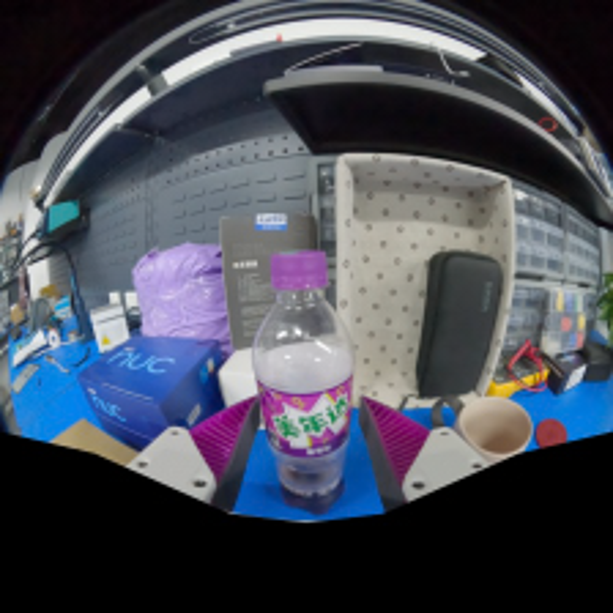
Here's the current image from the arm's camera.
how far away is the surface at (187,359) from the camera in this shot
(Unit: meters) 0.284 m, roughly.
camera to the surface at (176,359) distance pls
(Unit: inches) Roughly 11.1 in.
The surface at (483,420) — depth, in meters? Roughly 0.190 m.
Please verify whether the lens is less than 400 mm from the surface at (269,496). yes
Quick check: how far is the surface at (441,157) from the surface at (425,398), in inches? 20.1 in or so.
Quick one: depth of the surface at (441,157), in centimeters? It's about 40.6 cm away.
